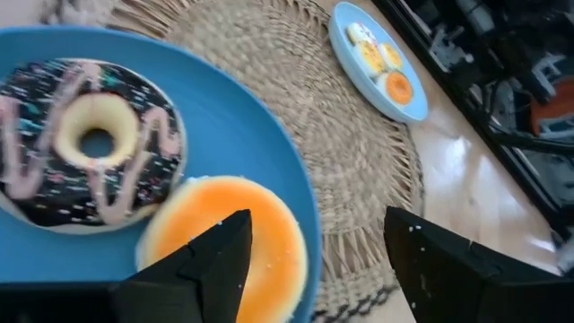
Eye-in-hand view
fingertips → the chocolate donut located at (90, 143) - 0.11m
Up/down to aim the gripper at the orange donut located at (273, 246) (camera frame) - Down
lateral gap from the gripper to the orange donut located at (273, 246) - 0.02m to the left
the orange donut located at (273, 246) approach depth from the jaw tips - 0.03m
